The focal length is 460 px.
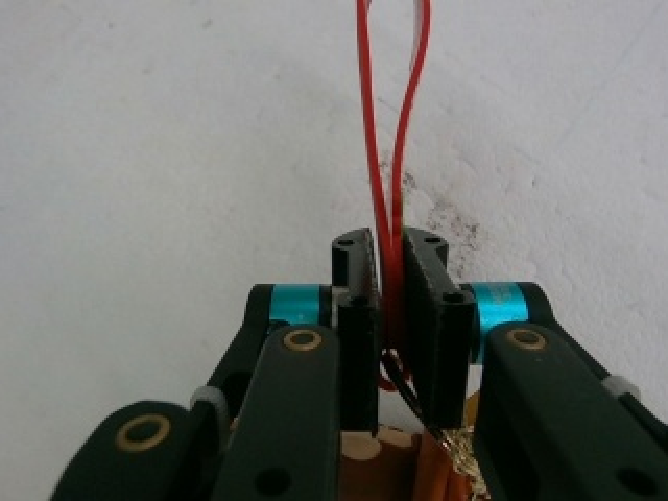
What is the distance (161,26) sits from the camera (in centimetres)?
19.4

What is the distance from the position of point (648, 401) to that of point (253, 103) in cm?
17.0

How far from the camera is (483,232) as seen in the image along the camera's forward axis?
0.16m

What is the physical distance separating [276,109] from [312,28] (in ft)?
0.13

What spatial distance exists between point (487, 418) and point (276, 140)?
0.430 feet

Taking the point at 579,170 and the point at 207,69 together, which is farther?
the point at 207,69

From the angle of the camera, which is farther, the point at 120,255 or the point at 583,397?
the point at 120,255

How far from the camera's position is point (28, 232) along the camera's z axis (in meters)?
0.17

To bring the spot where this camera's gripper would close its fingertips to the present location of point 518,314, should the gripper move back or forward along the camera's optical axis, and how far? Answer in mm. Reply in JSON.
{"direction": "back", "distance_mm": 30}

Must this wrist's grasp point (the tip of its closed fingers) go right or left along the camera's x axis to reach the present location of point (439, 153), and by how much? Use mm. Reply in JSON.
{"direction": "right", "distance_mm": 28}

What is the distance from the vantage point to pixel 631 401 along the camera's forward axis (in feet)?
0.20

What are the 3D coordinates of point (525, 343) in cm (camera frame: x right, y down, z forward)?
(2.9, 1.4, 7.0)

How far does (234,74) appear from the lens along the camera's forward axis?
7.25 inches

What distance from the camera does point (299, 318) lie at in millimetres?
85

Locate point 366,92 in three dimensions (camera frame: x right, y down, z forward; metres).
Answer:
(0.012, -0.058, 0.166)

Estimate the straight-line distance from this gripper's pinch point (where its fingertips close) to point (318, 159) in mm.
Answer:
72

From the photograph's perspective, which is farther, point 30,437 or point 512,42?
point 512,42

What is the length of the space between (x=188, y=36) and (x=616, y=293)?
0.628ft

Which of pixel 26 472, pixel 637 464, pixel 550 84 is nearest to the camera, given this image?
pixel 637 464

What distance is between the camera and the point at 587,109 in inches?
6.49

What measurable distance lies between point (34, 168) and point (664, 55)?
0.25m

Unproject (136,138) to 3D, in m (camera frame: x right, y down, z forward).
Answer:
(-0.078, -0.044, 0.180)

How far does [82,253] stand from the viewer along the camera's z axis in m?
0.17

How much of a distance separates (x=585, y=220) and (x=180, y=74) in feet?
0.54

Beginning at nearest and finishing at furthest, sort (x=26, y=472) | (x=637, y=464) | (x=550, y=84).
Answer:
(x=637, y=464)
(x=26, y=472)
(x=550, y=84)

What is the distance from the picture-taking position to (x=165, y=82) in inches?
7.31

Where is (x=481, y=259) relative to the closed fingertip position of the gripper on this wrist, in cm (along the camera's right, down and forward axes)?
(4.0, -0.3, 4.2)
